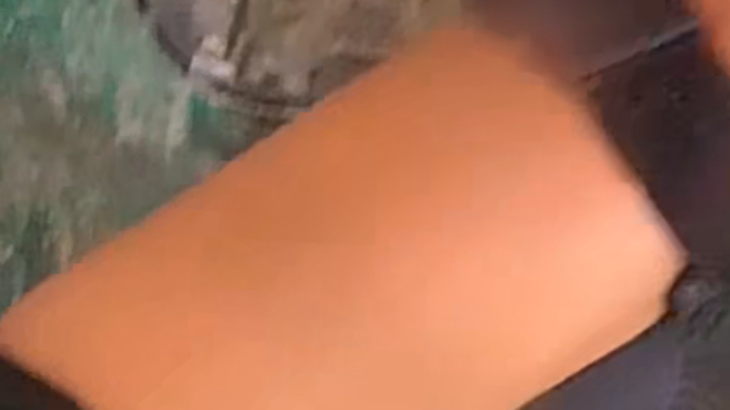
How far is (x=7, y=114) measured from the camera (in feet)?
2.357

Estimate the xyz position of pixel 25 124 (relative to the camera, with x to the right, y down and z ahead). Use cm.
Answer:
(-25.5, -6.1, 72.6)

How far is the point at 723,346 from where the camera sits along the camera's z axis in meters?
0.720

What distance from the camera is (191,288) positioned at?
6.62 inches

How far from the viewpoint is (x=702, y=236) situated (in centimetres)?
72.1

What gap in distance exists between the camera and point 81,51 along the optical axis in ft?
2.386

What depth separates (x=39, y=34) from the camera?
72.1 cm

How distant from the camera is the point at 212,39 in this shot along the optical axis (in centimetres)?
50.5

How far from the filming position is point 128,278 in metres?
0.168

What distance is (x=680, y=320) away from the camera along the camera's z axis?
2.384ft
